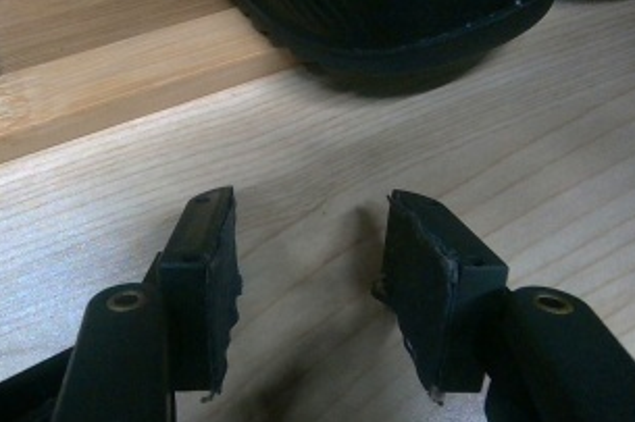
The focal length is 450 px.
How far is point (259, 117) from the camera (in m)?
0.129
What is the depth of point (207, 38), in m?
0.128
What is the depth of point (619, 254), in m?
0.114
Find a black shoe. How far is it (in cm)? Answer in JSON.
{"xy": [367, 19], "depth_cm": 9.9}
